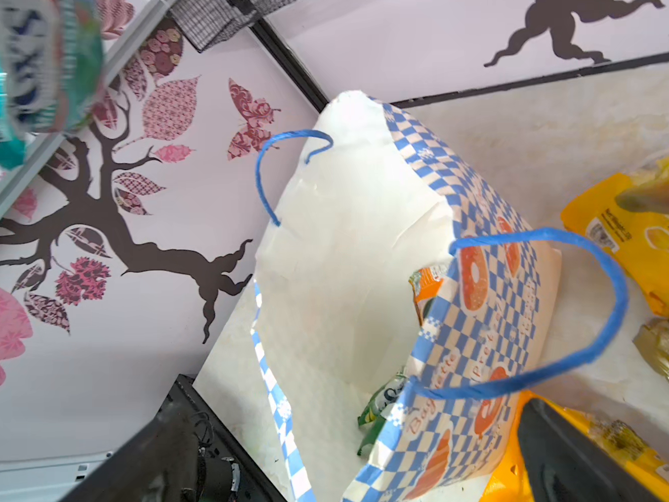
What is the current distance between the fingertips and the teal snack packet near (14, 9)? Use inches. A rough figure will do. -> Approximately 11 inches.
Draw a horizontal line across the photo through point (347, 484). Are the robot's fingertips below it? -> No.
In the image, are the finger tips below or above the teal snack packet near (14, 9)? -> Below.
